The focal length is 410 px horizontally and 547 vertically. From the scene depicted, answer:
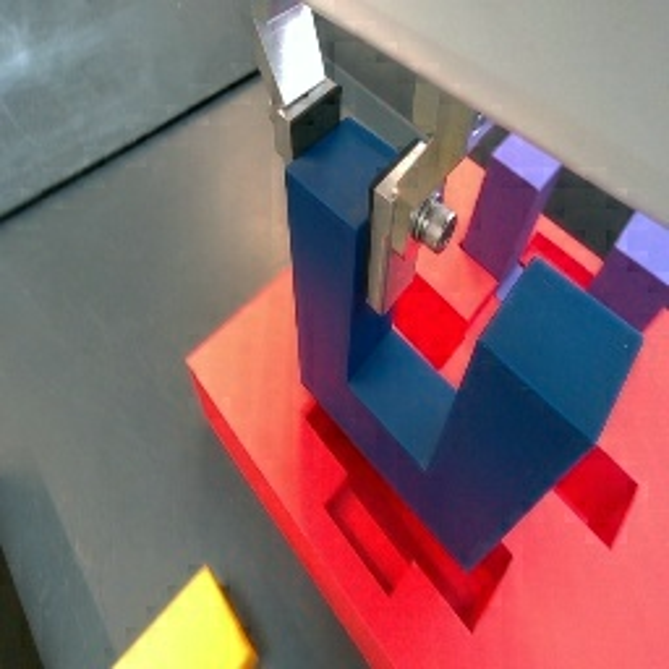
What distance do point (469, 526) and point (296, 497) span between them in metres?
0.076

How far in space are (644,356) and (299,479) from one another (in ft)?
0.668

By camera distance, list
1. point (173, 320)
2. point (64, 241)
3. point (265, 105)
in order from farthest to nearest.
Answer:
point (265, 105) > point (64, 241) > point (173, 320)

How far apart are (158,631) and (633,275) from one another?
25.1 cm

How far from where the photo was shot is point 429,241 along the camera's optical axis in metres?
0.119

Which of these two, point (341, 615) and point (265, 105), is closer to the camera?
point (341, 615)

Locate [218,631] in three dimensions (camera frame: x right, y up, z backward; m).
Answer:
(-0.048, -0.099, -0.180)

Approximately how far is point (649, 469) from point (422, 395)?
0.125m

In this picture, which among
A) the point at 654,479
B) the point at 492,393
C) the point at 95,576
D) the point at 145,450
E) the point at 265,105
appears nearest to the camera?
the point at 492,393

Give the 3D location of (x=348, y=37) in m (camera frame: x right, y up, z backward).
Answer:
(0.023, 0.231, -0.420)

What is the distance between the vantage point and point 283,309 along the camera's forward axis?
23.6 centimetres

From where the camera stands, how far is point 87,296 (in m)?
0.303

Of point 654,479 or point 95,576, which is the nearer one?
point 654,479

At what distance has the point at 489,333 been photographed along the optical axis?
10.8cm

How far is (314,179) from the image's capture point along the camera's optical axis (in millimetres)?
133

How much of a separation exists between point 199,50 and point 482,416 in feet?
1.325

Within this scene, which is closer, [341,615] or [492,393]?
[492,393]

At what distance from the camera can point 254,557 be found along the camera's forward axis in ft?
0.747

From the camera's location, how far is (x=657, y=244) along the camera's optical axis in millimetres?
194

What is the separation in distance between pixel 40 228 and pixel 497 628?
0.381m

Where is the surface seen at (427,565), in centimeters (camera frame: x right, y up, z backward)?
(5.4, -9.4, -22.0)

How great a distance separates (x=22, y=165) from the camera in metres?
0.335

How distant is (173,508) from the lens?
0.238 metres
